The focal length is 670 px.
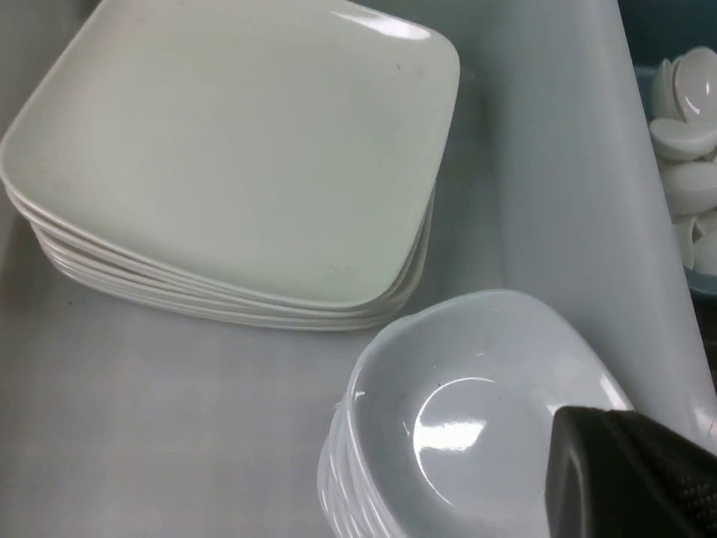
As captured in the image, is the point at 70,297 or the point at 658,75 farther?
the point at 658,75

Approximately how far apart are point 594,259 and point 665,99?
22.3 cm

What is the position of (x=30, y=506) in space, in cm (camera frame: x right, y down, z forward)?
(-18.0, 13.1, 36.9)

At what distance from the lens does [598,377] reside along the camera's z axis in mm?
312

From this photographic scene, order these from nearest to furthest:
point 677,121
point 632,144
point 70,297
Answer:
point 632,144, point 70,297, point 677,121

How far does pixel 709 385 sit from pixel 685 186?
21.6 cm

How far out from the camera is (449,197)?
1.683 feet

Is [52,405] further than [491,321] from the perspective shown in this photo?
Yes

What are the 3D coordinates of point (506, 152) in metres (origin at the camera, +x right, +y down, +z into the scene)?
(0.112, -0.089, 0.514)

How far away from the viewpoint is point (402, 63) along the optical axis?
18.48 inches

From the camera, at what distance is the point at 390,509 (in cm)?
27.7

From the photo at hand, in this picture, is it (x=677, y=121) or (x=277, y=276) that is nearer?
(x=277, y=276)

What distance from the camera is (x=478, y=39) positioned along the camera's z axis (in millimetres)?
550

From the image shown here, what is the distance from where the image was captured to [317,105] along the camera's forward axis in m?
0.450

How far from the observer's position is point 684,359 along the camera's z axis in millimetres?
312

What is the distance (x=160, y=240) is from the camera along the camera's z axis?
377 mm

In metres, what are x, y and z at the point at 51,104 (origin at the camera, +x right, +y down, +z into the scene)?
(-0.178, -0.095, 0.393)

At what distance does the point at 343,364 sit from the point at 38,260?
0.682 feet

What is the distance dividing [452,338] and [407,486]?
2.78 inches

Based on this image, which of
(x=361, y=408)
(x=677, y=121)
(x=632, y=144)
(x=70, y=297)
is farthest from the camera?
(x=677, y=121)

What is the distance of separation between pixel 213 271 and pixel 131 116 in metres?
0.121

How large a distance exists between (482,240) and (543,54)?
0.443ft

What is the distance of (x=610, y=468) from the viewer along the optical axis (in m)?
0.093
